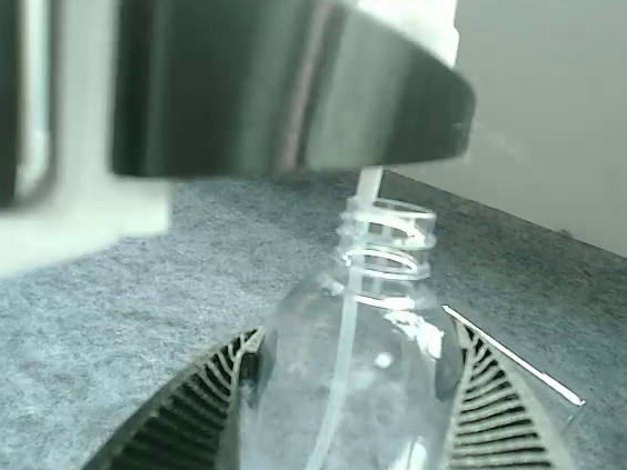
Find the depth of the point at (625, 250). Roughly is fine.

Approximately 42 centimeters.

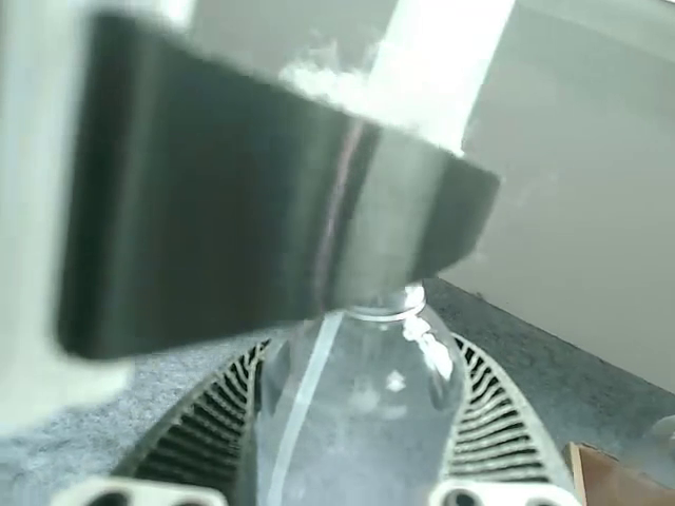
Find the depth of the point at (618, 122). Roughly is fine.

Approximately 37 centimeters.

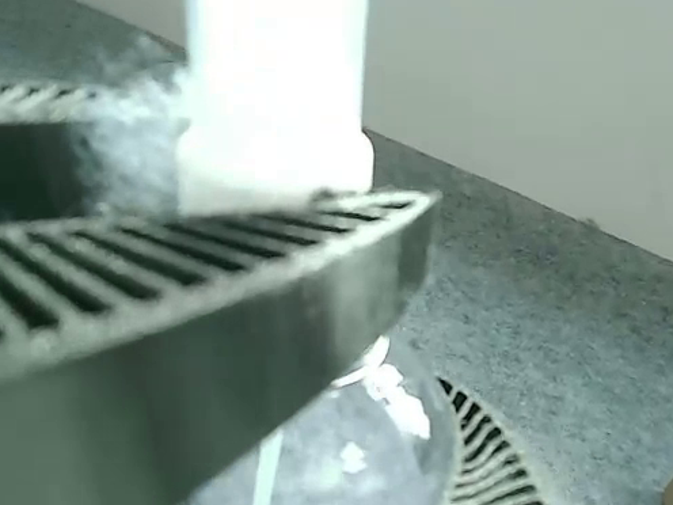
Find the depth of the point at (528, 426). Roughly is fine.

Approximately 29 centimeters.

